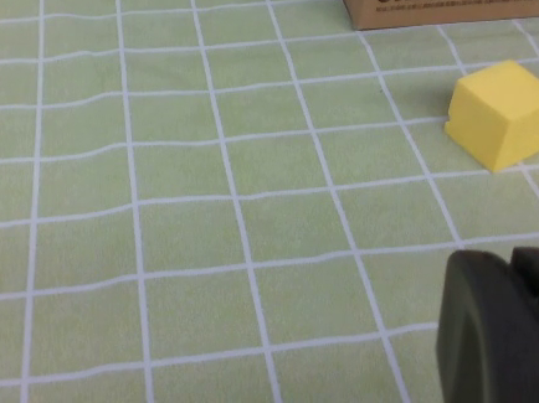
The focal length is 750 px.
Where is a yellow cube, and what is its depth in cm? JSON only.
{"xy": [502, 112], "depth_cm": 35.8}
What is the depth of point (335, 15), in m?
0.481
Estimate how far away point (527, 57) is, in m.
0.447
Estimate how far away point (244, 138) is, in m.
0.398
